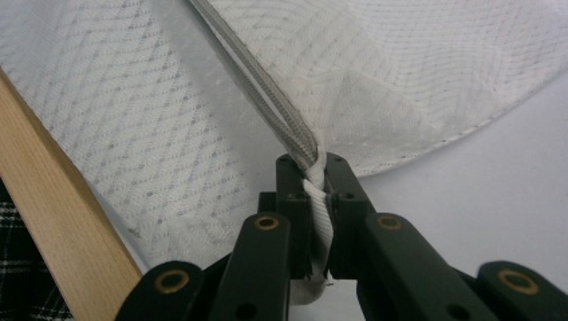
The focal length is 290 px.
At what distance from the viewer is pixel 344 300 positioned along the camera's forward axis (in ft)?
0.406

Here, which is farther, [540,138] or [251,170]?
[540,138]

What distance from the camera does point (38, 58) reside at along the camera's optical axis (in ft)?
0.439

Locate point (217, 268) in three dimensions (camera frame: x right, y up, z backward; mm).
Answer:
(-15, -24, -65)

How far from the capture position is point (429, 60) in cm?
18.2

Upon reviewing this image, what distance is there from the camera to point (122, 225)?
0.107 metres

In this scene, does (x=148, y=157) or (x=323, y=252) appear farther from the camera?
(x=148, y=157)

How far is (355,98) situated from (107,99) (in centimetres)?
11.6

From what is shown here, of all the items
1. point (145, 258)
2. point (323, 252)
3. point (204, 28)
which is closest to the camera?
point (323, 252)

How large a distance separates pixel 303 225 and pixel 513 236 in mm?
129

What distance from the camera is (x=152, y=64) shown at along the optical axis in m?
0.141

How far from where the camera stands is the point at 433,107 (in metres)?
0.162

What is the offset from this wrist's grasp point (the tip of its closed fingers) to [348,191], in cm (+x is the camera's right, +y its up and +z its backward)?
(0.9, -0.2, 3.3)

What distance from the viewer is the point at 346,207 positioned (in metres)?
0.076

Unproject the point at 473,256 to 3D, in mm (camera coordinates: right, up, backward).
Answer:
(90, -46, -137)

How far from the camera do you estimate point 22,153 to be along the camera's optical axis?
135 millimetres

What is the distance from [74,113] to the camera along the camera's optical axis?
0.401ft

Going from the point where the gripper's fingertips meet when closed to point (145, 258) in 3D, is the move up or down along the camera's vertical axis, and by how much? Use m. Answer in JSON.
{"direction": "down", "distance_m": 0.028}

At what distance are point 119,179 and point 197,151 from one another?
0.032 metres

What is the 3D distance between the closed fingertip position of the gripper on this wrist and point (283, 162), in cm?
1.5

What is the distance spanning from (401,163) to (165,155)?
0.109 meters

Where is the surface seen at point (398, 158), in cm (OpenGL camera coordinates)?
(5.6, 0.1, -14.1)

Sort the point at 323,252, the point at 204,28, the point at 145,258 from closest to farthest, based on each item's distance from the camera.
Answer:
the point at 323,252 < the point at 145,258 < the point at 204,28

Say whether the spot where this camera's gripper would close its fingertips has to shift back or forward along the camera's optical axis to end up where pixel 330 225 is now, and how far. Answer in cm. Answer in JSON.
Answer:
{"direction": "back", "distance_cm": 3.4}

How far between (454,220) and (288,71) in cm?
11.3

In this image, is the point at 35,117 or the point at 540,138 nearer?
the point at 35,117
